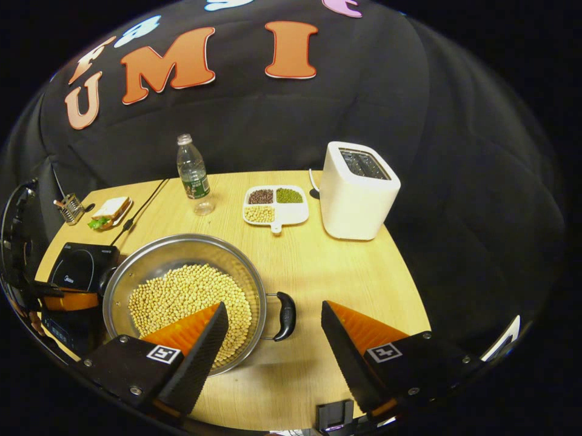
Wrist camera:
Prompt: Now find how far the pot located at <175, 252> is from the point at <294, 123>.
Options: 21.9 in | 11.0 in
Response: 21.9 in

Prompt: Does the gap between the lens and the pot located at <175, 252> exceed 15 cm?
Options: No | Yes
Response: Yes

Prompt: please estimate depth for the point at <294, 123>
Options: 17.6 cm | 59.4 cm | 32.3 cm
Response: 59.4 cm

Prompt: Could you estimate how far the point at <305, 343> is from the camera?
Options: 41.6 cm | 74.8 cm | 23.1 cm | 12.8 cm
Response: 23.1 cm

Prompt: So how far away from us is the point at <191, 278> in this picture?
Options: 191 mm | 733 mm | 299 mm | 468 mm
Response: 299 mm

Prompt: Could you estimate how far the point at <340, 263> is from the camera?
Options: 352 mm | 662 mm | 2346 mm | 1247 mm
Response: 352 mm

